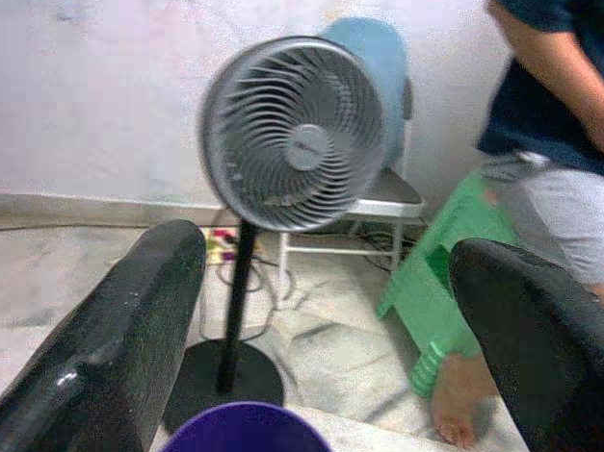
distance from camera to the surface at 472,242 (millimeters)? Just the number.
=> 94
How far does the camera sit from the surface at 305,206 (millimeters)? Just the number.
=> 572
Report the depth value at the surface at 404,366. Give it in millimeters. Just the number.
=> 1104
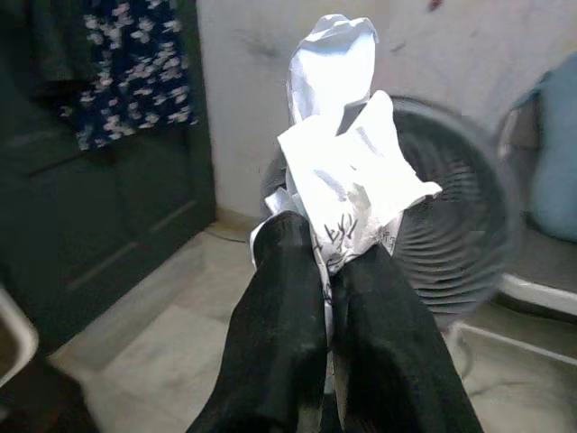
distance from camera to the surface at 470,291 (millimeters)? Just the number.
=> 366
How far does the camera sit from the surface at 134,47 (millimeters)? Just the number.
=> 970
Report the depth value at the surface at 441,176. Give it in millimeters. Just the number.
=> 352
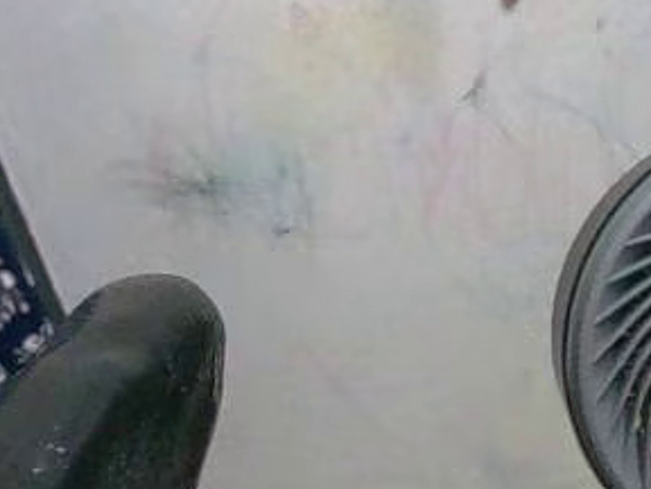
distance from camera to the surface at 613,243 (millimeters)? Just the number.
=> 482
How far does the camera sit from the surface at 383,91 (millimeters)? Just the number.
=> 1237
Report the depth value at the surface at 532,177. Give it in millimeters. Just the number.
=> 1232
